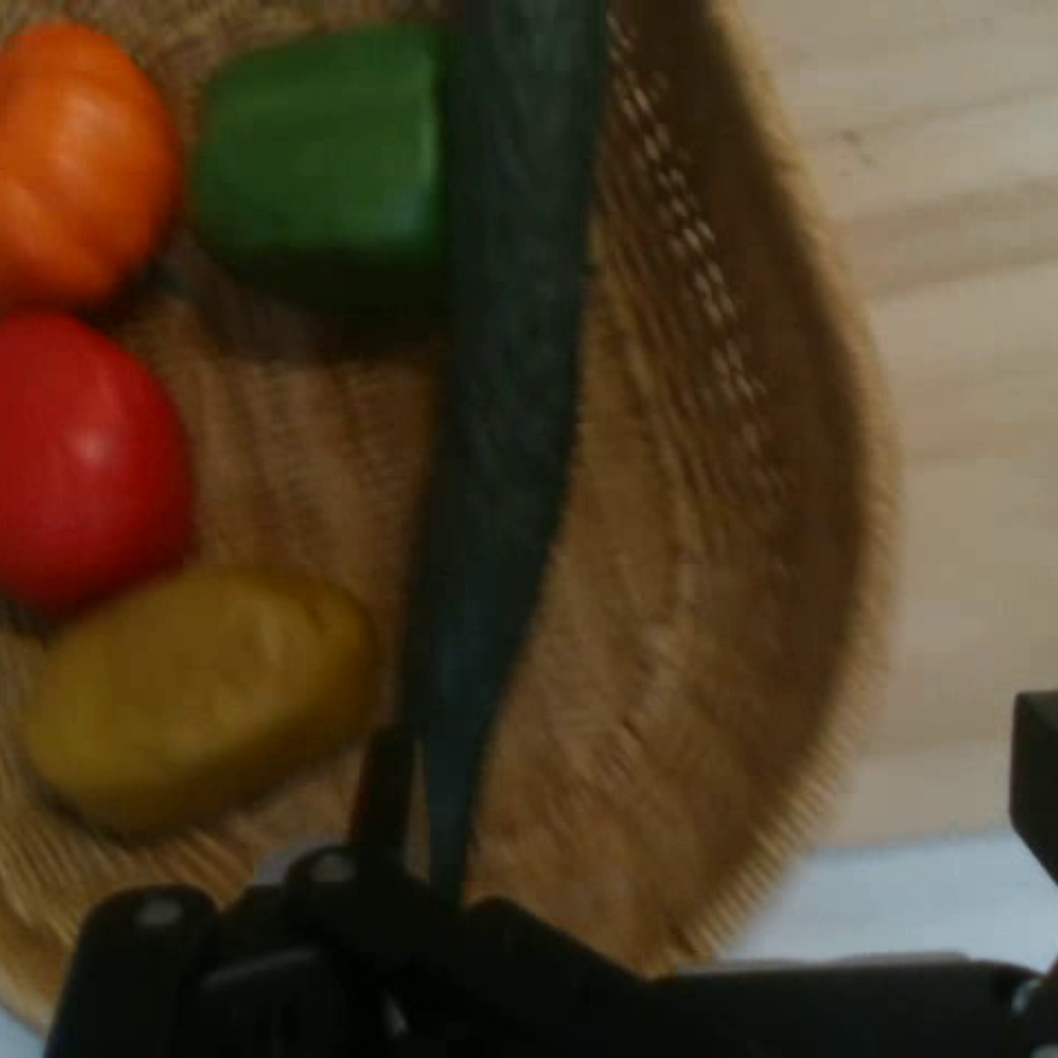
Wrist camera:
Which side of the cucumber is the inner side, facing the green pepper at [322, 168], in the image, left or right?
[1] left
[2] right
1
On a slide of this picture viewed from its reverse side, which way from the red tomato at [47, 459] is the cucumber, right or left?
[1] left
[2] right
1
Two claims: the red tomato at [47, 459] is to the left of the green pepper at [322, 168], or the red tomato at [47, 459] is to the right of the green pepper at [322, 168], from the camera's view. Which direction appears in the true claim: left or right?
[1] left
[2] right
1
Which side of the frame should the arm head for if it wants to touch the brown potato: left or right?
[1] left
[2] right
1
